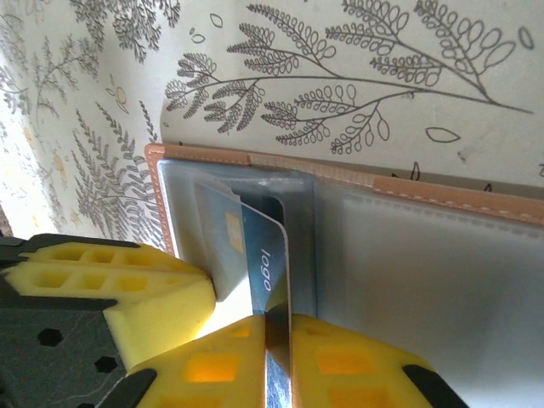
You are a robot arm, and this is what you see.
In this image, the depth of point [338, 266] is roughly 9 cm.
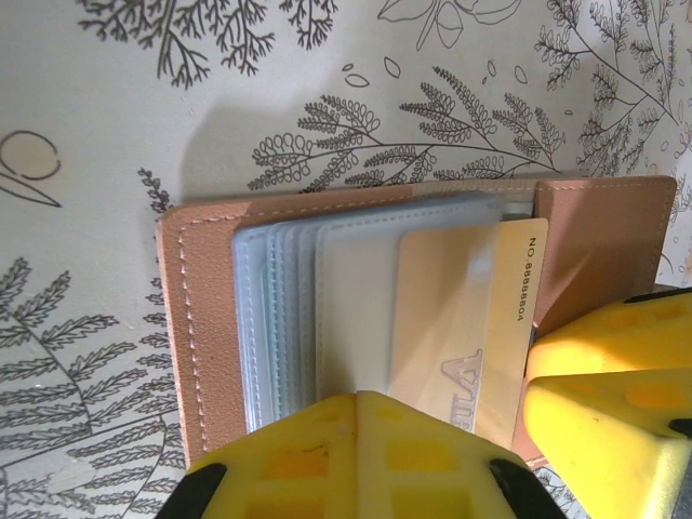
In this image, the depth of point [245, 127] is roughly 8 cm.
